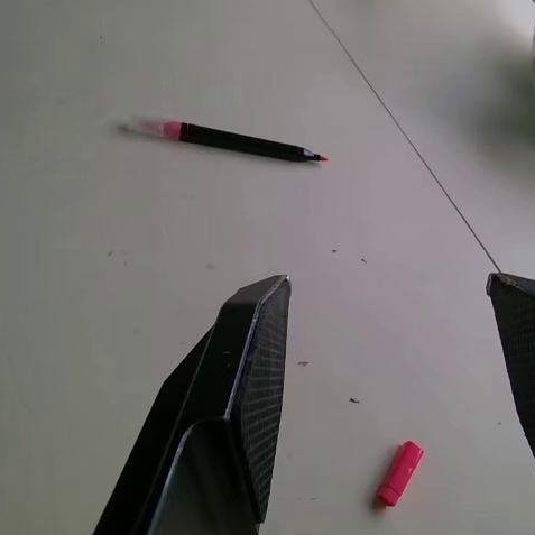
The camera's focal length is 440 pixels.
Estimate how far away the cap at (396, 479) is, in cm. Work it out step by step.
True span ≈ 3.2 cm
Endpoints: (383, 505), (415, 443)
Apparent span = √((415 − 383)² + (505 − 443)²) = 70 px
Depth = focal length × true span / apparent span = 440 × 3.2 / 70 = 20.1 cm
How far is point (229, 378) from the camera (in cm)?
6.4
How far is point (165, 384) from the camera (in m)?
0.066
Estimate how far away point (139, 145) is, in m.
0.295
